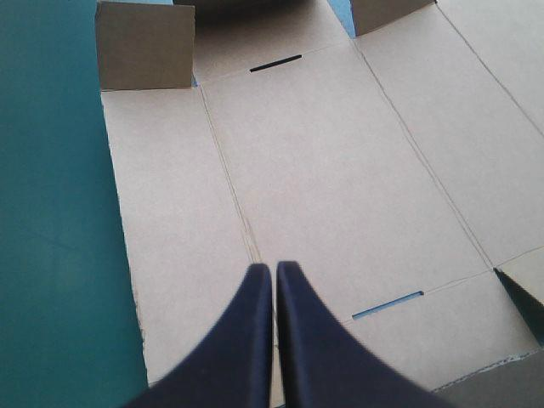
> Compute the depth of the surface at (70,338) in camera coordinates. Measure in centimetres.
34.8 cm
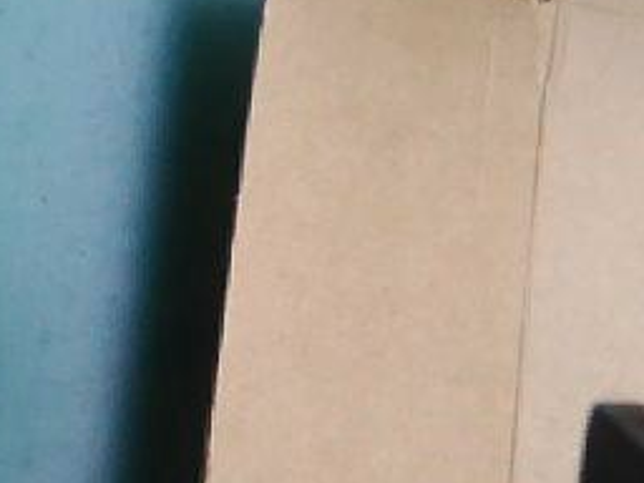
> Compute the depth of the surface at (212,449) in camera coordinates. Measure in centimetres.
28.2 cm
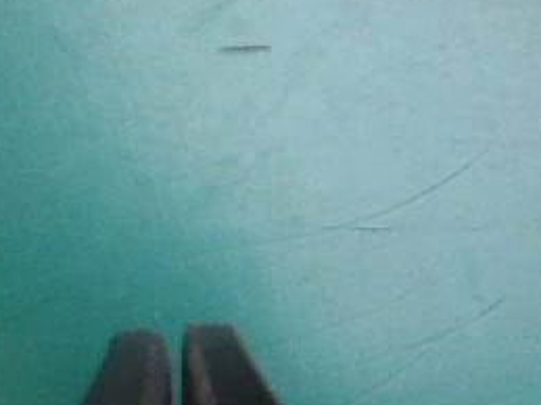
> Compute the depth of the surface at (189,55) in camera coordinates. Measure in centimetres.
19.8 cm
